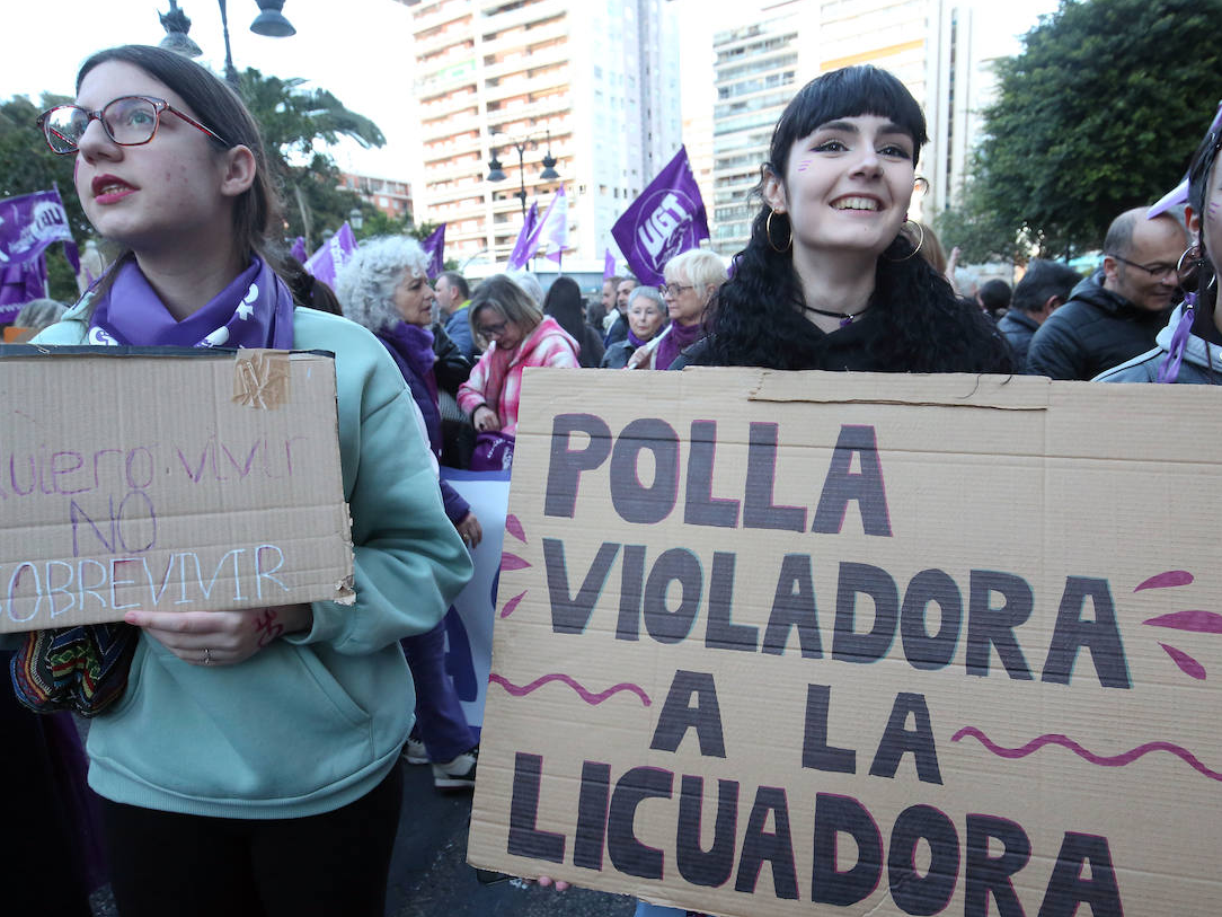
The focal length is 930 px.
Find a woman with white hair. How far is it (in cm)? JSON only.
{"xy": [409, 343], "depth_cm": 238.4}
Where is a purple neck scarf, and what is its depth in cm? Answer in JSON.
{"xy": [205, 325], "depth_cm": 103.3}
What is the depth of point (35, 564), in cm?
81.9
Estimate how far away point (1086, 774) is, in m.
0.828
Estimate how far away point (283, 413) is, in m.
0.858
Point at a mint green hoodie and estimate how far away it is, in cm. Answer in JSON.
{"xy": [318, 672], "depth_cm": 101.4}
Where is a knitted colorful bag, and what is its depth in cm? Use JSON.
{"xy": [73, 668], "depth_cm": 96.8}
